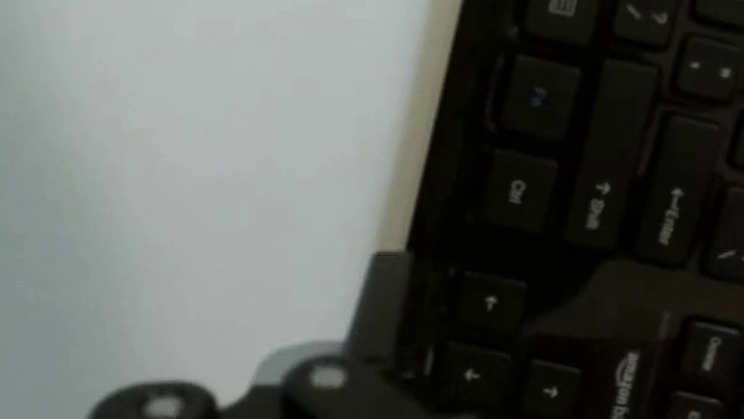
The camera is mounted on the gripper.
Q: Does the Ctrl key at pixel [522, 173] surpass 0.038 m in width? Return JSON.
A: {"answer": false}
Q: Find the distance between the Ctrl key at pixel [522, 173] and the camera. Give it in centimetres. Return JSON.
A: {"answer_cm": 23.0}
